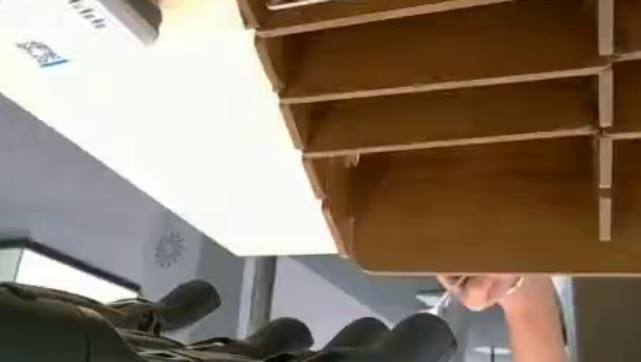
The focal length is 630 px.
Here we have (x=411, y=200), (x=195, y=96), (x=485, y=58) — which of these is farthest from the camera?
(x=195, y=96)

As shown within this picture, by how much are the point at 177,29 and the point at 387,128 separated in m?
0.170

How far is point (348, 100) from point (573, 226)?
3.85 inches

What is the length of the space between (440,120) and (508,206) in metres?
0.056

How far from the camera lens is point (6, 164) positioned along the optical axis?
2391 mm

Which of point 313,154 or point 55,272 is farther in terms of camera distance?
point 55,272

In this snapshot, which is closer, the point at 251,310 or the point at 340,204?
the point at 340,204

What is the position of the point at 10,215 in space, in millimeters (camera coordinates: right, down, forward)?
(-1484, 163, 2919)

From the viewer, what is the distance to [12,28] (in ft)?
1.022

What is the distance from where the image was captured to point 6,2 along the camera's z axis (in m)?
0.291

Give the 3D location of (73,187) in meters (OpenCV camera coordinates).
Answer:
(-1.038, 0.027, 2.575)

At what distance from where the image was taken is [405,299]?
3.744 m

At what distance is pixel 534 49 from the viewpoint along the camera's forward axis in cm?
19.7

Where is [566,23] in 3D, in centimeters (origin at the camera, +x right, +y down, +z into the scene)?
(7.7, -4.9, 19.9)

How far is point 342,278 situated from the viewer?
3.449 metres

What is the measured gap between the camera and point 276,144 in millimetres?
468

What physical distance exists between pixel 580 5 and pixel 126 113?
324 mm

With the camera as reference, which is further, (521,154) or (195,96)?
(195,96)

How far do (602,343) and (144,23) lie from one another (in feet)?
0.917

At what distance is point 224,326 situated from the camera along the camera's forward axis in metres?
1.580

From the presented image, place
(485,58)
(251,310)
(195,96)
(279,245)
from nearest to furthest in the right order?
(485,58), (195,96), (279,245), (251,310)

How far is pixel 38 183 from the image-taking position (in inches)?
100.59

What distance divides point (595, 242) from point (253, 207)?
39.6 cm
